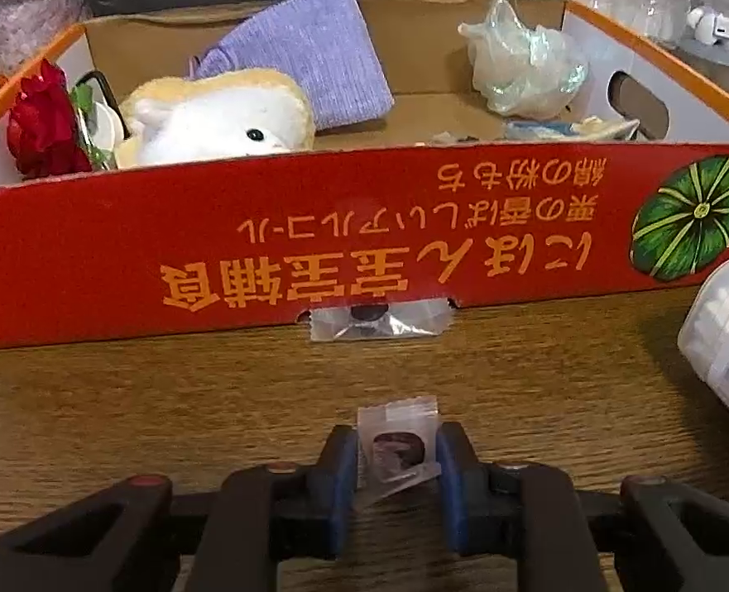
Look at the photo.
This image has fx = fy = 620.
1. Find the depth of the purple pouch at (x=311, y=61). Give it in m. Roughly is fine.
0.34 metres
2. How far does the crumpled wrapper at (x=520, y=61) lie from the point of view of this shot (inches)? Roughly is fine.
13 inches
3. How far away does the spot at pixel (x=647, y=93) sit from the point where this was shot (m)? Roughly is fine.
0.30 metres
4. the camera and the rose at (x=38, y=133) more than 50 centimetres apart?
no
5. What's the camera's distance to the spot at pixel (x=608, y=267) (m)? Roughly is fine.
0.23 metres
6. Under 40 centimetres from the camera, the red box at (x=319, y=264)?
yes
